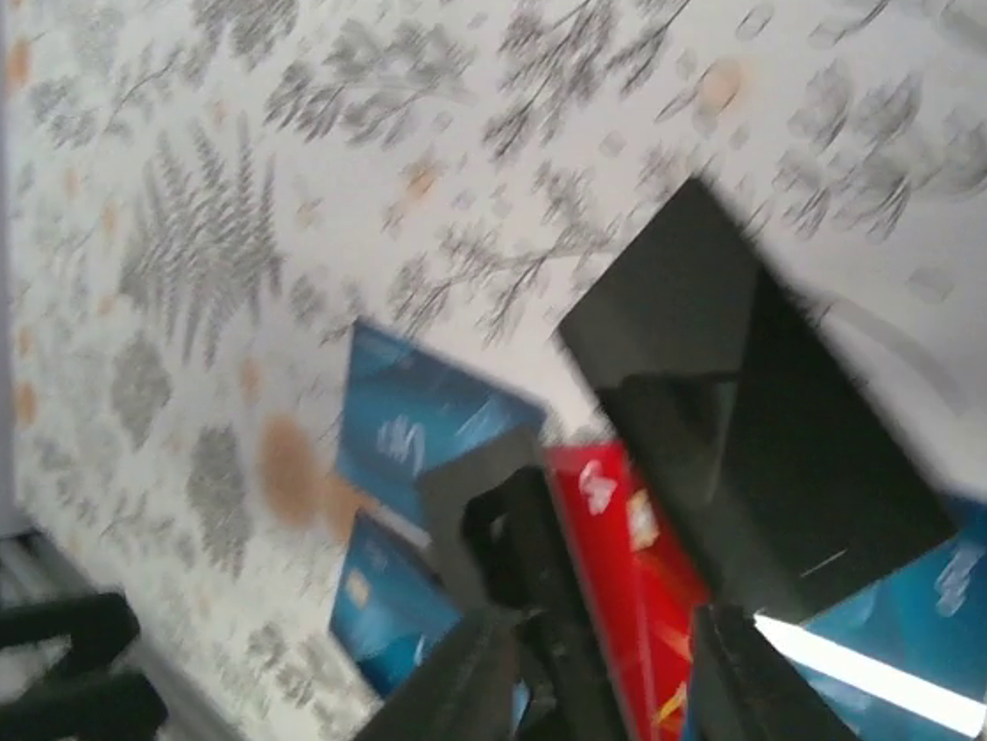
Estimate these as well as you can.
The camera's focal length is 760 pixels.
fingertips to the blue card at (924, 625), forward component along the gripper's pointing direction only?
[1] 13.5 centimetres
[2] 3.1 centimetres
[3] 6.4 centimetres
[2]
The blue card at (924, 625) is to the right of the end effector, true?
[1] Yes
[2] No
[1]
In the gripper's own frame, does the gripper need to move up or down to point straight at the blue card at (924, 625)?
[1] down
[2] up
[1]
